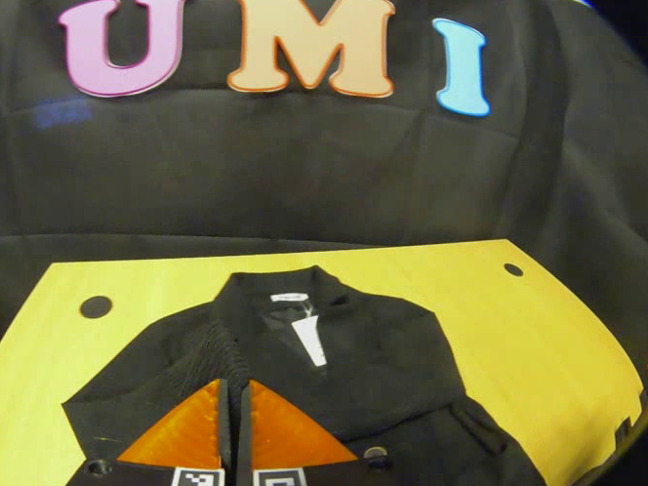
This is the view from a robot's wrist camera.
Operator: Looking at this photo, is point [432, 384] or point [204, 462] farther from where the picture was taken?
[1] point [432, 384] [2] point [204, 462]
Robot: 1
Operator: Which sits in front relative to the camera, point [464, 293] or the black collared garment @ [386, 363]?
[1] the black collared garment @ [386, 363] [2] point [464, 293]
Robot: 1
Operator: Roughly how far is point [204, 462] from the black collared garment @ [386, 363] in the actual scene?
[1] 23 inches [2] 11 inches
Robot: 2
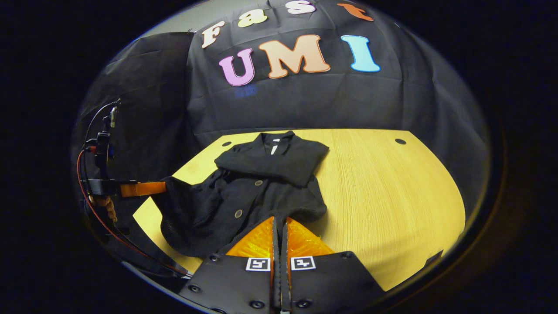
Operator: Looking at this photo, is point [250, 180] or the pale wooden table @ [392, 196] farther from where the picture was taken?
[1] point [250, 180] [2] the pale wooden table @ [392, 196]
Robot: 1
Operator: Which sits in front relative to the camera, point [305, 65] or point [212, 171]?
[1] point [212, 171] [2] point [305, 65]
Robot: 1
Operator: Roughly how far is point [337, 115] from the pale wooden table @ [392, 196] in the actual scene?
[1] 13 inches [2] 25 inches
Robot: 2
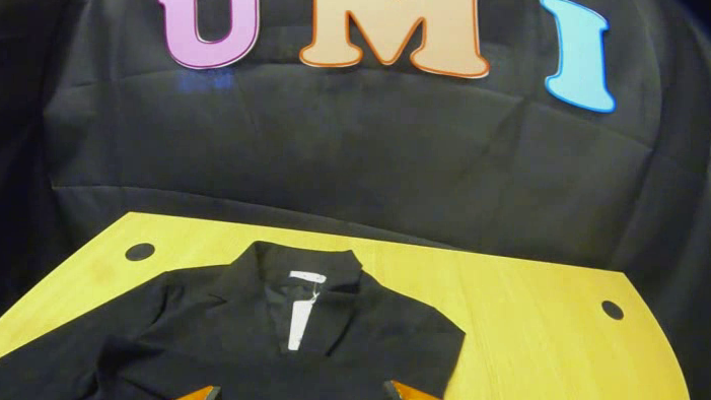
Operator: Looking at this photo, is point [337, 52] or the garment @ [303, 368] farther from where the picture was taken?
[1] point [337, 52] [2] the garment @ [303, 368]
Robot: 1
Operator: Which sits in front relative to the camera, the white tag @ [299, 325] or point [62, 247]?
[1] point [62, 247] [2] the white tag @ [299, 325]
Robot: 2
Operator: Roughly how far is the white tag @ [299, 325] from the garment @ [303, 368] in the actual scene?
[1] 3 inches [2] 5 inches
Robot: 1
